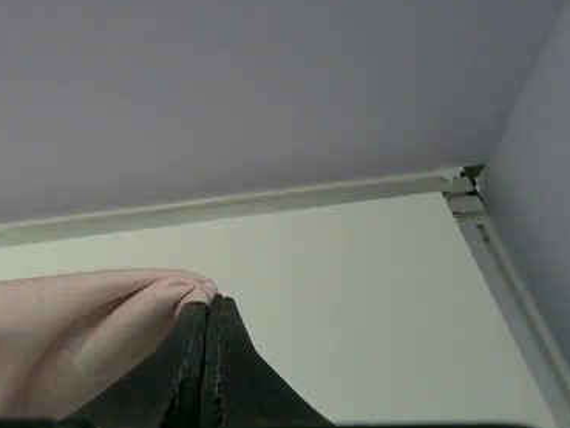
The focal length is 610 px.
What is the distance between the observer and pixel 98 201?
61.7cm

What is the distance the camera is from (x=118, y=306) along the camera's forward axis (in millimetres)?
166

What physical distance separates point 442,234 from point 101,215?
35.3 cm

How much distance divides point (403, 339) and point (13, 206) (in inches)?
15.76

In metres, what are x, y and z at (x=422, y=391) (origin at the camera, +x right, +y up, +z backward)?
(0.118, -0.154, -0.533)

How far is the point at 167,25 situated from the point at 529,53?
34.1 cm

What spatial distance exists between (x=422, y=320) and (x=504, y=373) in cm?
8.2

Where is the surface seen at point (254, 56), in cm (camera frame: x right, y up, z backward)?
(-2.7, 13.4, -52.3)

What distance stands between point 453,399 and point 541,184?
234 millimetres

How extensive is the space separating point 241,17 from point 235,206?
0.215 meters

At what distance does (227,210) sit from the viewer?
2.099 feet

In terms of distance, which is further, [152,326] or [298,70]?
[298,70]

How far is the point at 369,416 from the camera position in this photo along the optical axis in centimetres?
51.3

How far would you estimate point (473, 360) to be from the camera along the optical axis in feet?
1.826

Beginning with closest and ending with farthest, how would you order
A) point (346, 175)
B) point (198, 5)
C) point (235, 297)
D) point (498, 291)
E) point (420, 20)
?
point (198, 5)
point (420, 20)
point (235, 297)
point (498, 291)
point (346, 175)

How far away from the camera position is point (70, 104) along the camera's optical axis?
515mm

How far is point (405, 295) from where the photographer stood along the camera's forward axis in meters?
0.594

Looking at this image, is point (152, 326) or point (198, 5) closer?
point (152, 326)

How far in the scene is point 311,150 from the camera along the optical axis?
636mm

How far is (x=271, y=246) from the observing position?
0.614m

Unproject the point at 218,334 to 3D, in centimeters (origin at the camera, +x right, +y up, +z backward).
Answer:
(-1.3, -2.3, -11.4)

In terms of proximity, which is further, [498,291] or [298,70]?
[498,291]

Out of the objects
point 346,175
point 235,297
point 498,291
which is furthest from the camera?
point 346,175
